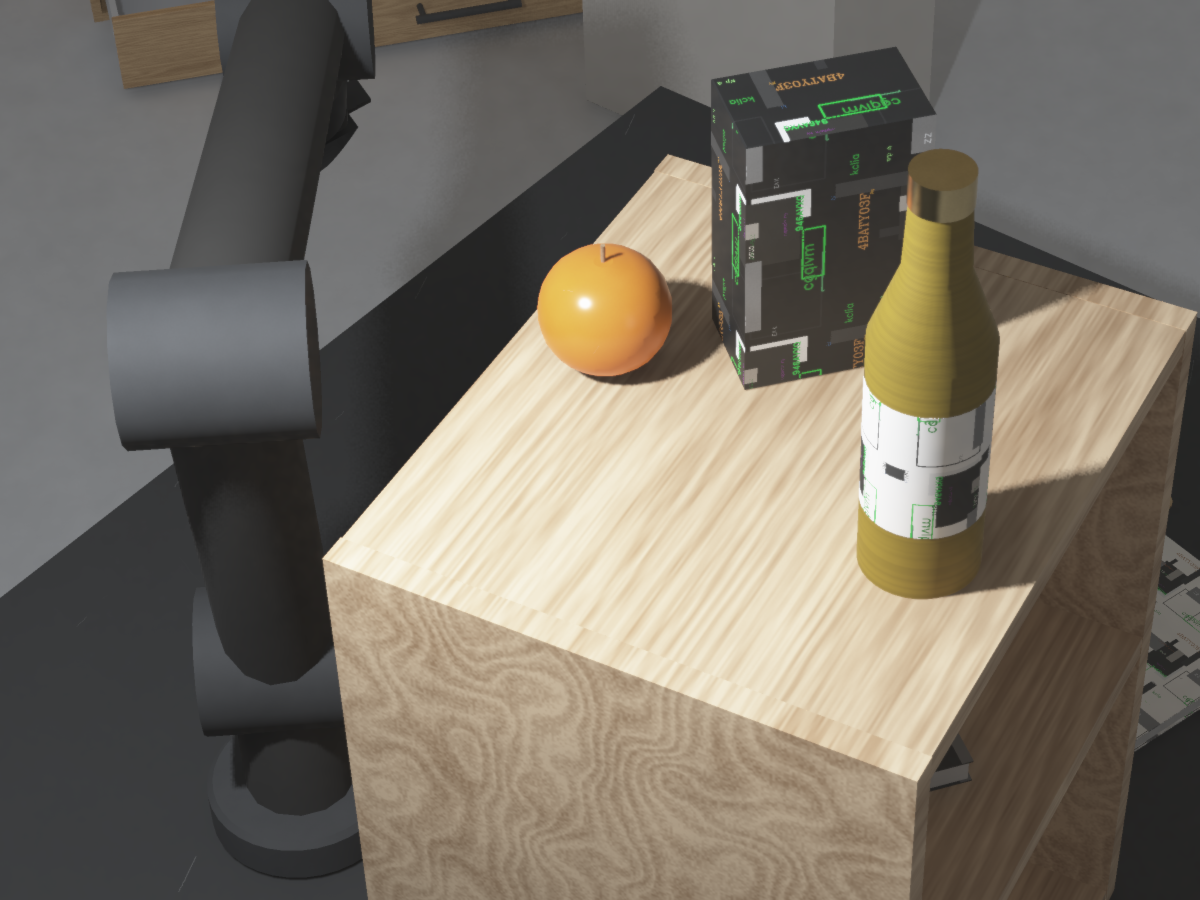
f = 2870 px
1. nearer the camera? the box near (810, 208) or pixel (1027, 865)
The box near (810, 208)
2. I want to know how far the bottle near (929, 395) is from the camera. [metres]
1.27 metres
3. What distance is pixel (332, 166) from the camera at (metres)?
3.45 metres
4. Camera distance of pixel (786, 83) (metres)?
1.41 metres
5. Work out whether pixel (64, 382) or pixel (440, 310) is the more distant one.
Pixel (64, 382)
